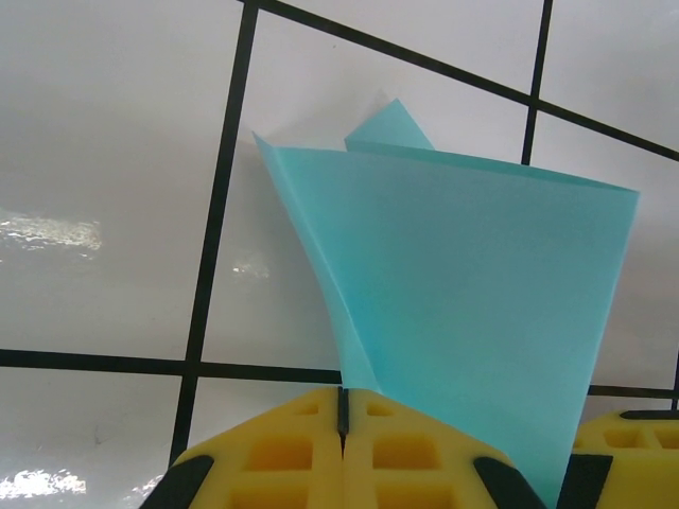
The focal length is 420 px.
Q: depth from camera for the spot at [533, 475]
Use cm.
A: 12.4 centimetres
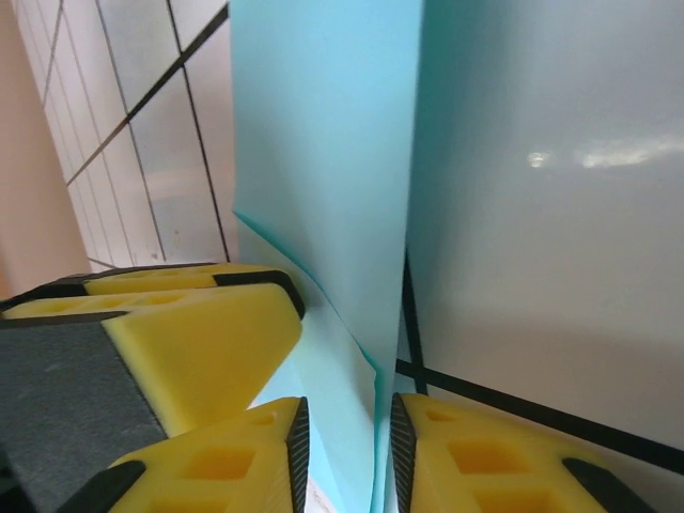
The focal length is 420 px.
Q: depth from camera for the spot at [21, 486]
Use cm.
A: 8.9 centimetres
